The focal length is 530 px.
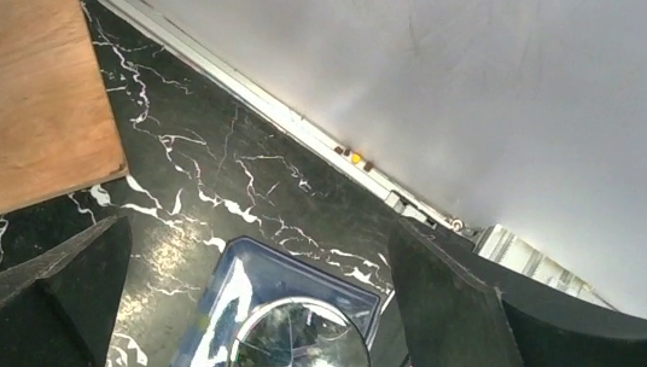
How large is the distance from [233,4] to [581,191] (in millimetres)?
275

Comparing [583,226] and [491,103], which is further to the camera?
[583,226]

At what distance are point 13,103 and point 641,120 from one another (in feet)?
1.442

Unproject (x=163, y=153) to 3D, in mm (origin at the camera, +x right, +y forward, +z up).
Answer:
(-139, 440, 26)

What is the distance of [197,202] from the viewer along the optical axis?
436mm

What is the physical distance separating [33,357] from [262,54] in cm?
38.2

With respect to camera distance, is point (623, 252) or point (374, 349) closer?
point (623, 252)

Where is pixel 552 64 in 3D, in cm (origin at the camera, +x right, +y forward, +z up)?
(10.9, 26.1, 5.7)

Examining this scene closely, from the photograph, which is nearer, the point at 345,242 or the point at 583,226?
the point at 583,226

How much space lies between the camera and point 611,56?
0.239 metres

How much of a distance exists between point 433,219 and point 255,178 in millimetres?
167

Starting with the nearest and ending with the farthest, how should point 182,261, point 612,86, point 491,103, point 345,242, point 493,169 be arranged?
1. point 612,86
2. point 491,103
3. point 493,169
4. point 182,261
5. point 345,242

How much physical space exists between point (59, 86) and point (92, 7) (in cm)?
8.9

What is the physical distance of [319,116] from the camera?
0.468 meters

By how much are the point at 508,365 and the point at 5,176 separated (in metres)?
0.427

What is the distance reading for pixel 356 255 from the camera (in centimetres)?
45.2

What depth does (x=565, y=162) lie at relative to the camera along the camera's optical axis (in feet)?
1.070

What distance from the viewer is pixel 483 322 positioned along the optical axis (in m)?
0.090

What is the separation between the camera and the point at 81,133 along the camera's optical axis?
0.419m

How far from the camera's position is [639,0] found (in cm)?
21.1

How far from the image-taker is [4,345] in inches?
2.91

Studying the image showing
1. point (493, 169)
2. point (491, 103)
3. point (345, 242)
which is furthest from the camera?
point (345, 242)

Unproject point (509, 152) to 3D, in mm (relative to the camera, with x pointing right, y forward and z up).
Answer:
(119, 352, 20)
